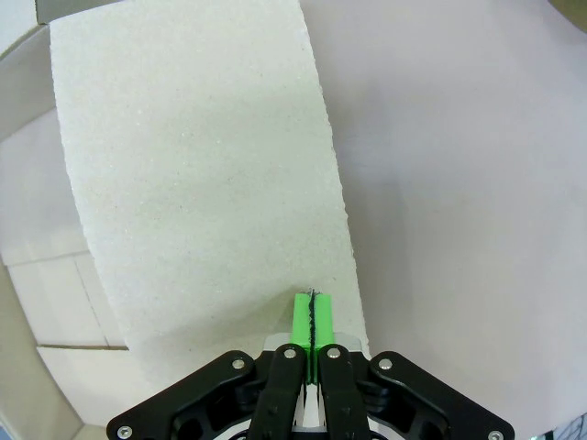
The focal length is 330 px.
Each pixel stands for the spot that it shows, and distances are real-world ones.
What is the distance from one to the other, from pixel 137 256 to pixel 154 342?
4.4cm

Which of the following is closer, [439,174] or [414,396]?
[414,396]

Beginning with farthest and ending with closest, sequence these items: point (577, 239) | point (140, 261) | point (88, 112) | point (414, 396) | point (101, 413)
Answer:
point (101, 413) → point (577, 239) → point (140, 261) → point (88, 112) → point (414, 396)

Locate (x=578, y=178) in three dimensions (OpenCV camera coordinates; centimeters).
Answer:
(22.1, -3.8, 18.7)

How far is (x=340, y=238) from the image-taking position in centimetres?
14.4

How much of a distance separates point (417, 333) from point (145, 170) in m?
0.21

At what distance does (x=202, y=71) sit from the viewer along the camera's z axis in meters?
0.12

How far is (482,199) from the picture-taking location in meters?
0.20

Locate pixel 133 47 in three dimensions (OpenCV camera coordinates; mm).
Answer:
(-66, -73, 110)

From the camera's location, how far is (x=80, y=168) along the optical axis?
11.8cm

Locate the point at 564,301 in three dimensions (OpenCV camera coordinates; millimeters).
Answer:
(232, 63, 211)

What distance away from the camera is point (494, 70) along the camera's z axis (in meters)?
0.18

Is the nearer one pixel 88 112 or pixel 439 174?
pixel 88 112

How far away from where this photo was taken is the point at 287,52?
124 mm

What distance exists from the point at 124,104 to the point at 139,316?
0.314 ft

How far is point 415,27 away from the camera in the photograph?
0.18 m

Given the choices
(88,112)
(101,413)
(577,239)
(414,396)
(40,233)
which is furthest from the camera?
(101,413)

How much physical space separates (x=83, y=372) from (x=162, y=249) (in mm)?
266

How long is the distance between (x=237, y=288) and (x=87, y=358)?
249mm

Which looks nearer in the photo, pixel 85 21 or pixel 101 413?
pixel 85 21

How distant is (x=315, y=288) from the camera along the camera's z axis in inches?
5.81

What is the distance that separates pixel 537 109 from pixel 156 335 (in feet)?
0.91

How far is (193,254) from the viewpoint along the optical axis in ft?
0.44
